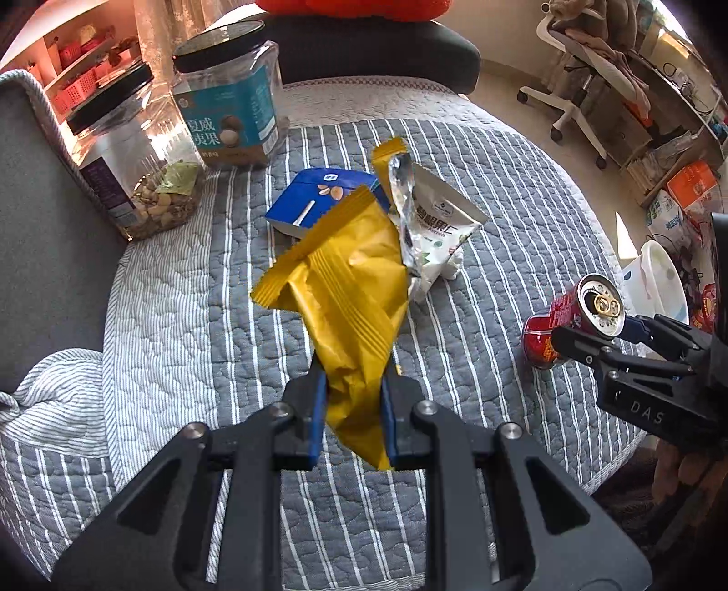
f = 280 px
Prompt: how far away is point (289, 421) from the silver foil strip located at (402, 201)
Answer in centimetres.
Response: 9.5 centimetres

Prompt: How far away does the crumpled yellow wrapper located at (346, 290) sit from the point where this was shot? Answer in centimetres.
Response: 9.8 centimetres

Prompt: Say how far the crumpled yellow wrapper located at (346, 290) is from point (356, 79). Answer in centimetres.
Response: 43.8 centimetres

Prompt: Tell me the distance between the camera and the silver foil strip located at (402, 201). Answer in centimetres.
Response: 11.4 centimetres

Prompt: Is point (119, 232) farther from the camera than point (289, 421)? Write 1 for yes and 0 for no.
Response: 1

Prompt: Report the depth value at point (197, 248). Answer in centimetres.
Response: 23.7 centimetres

Prompt: At what distance from the camera does point (356, 79) appear? Answer in centimetres.
Response: 37.1 centimetres

Prompt: Between point (119, 232) and point (349, 379), how far is it? Answer in centimetres.
Response: 28.9 centimetres

